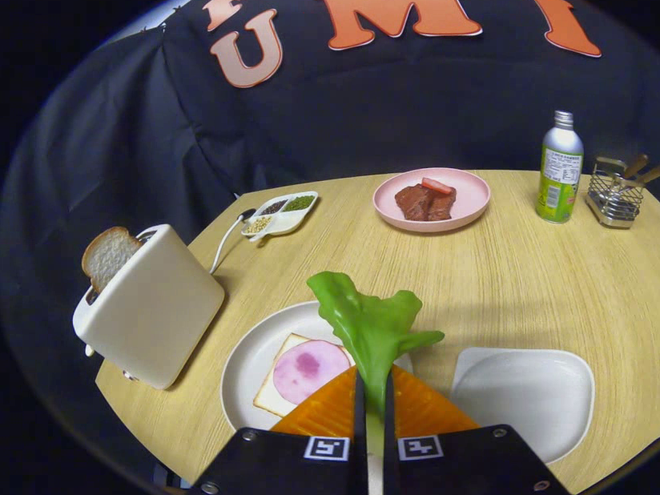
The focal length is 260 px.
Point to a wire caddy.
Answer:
(617, 190)

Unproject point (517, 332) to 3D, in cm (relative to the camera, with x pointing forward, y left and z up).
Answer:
(19.8, -18.2, -9.6)

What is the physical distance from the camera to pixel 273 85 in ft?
2.04

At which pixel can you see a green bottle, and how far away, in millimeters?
[559, 170], 232 millimeters

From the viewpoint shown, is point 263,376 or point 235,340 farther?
point 235,340

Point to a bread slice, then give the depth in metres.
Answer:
(271, 396), 0.200 metres

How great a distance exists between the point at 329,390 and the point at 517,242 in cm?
32.7

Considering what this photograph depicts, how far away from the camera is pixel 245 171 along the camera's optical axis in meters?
0.96

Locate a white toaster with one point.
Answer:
(152, 315)

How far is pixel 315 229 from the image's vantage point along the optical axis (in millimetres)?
489

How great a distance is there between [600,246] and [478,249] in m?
0.20

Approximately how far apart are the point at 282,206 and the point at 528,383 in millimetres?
582

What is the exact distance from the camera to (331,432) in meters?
0.07

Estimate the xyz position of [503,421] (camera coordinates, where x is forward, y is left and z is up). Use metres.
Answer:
(0.132, -0.133, -0.164)

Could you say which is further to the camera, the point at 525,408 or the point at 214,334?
the point at 214,334

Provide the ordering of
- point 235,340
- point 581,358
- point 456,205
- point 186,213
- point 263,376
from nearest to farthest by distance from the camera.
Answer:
point 581,358, point 263,376, point 235,340, point 456,205, point 186,213

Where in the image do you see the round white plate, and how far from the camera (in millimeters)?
(249, 370), 254 millimeters

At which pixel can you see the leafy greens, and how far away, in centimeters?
(372, 323), 14.9 centimeters

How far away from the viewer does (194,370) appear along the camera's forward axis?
296mm

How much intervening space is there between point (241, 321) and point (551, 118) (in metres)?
0.74

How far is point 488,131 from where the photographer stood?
459 mm

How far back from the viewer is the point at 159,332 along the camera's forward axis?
271mm

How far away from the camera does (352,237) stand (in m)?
0.43
